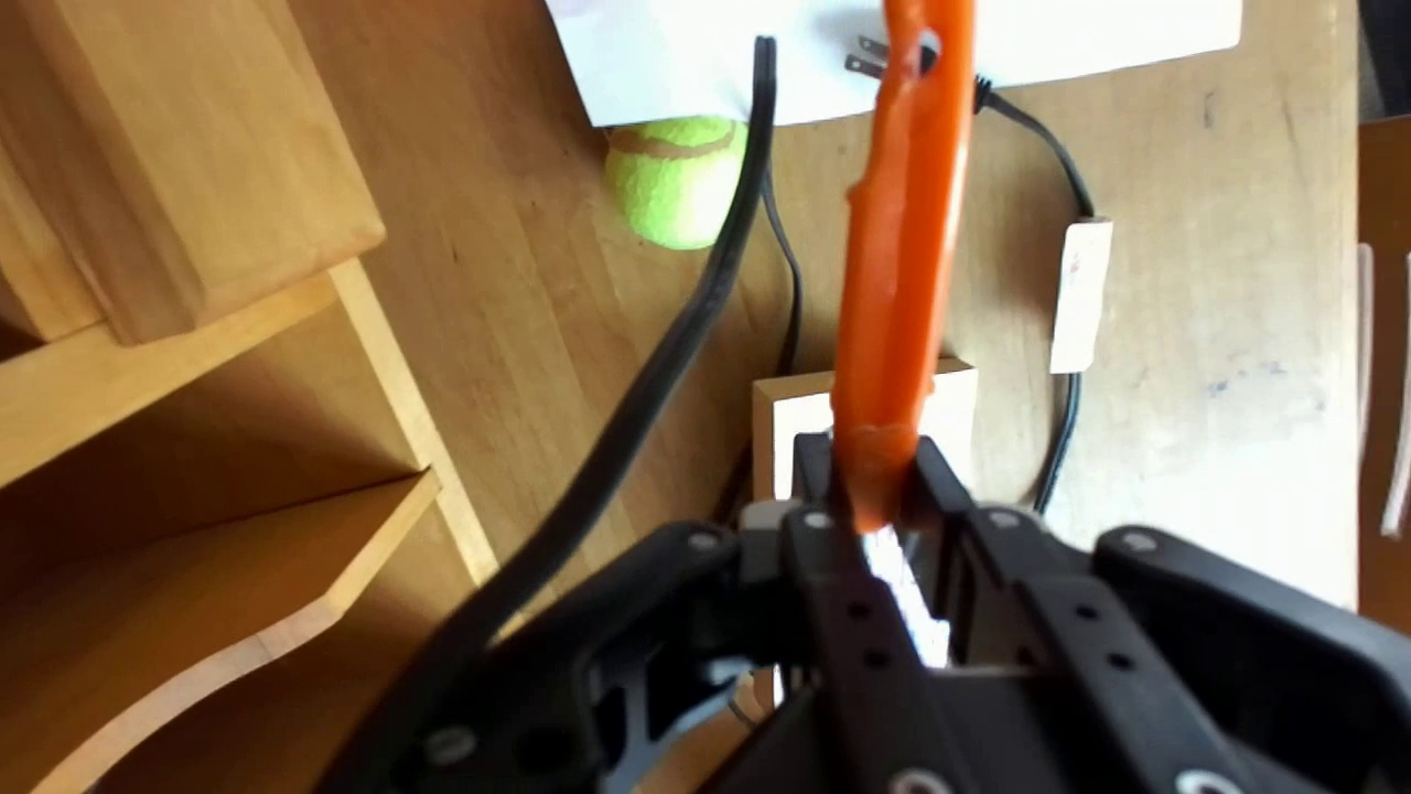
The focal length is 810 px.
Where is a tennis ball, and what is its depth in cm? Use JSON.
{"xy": [674, 158], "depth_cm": 30.7}
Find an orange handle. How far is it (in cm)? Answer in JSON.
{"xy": [904, 227], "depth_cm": 13.2}
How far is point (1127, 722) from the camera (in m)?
0.08
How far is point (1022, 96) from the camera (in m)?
0.35
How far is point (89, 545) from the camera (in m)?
0.28
